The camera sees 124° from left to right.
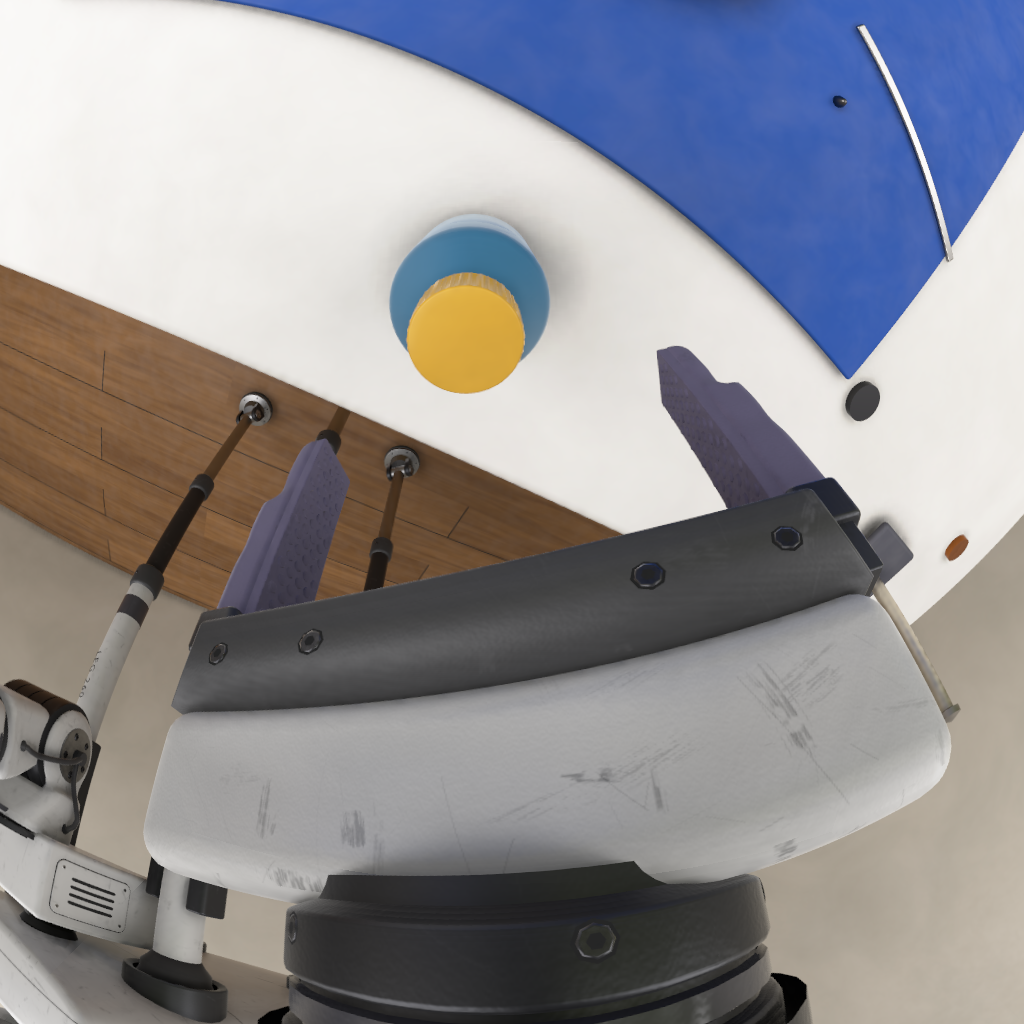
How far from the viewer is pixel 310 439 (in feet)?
3.92

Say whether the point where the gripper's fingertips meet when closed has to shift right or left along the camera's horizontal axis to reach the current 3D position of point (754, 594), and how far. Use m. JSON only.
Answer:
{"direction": "right", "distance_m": 0.037}

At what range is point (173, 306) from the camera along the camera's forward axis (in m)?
0.28

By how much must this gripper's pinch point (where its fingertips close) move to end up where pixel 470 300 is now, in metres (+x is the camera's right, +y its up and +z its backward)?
(-0.009, 0.048, -0.014)

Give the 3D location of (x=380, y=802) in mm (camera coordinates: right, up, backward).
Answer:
(-15, -32, -45)

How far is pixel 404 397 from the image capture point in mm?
348

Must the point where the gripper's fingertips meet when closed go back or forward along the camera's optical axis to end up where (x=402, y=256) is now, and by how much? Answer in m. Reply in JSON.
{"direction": "forward", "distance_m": 0.129}

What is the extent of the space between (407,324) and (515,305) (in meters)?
0.06

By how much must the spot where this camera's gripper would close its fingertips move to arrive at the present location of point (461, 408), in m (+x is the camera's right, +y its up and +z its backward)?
(-0.032, 0.049, -0.208)

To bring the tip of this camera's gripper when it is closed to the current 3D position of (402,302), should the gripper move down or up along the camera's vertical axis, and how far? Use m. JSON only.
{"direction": "up", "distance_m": 0.065}

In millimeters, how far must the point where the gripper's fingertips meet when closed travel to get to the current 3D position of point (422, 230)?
200

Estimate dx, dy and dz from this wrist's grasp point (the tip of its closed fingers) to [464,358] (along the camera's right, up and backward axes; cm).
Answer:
(-1.2, 2.9, -2.9)

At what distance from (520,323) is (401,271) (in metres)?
0.07

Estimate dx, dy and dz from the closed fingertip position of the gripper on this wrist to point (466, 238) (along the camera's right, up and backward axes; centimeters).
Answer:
(-1.4, 9.1, -3.6)

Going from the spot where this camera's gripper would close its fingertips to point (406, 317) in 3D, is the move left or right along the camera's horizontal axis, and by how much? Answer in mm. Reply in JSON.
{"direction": "left", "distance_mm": 41}

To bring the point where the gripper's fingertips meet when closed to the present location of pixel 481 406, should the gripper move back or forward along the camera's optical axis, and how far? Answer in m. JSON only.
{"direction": "forward", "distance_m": 0.208}

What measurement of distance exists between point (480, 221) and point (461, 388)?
106mm

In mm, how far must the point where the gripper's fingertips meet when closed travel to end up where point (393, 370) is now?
214

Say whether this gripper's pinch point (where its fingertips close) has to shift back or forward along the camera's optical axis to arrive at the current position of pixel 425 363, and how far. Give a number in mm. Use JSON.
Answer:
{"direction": "forward", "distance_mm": 29}

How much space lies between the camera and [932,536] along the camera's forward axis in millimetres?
499
